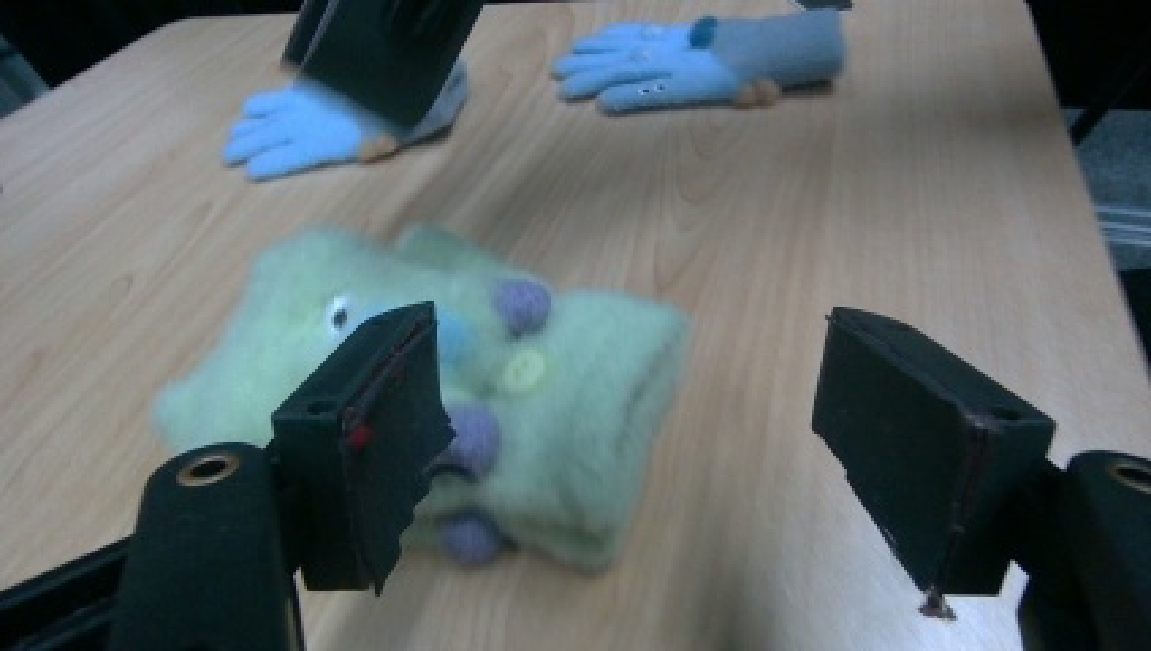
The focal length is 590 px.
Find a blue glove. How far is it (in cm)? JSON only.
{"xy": [709, 61], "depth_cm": 26.9}
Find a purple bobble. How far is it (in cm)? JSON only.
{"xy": [522, 299], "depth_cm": 14.0}
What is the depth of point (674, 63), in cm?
27.3
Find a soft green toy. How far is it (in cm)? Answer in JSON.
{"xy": [560, 362], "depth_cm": 13.4}
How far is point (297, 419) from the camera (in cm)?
6.7
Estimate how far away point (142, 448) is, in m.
0.183
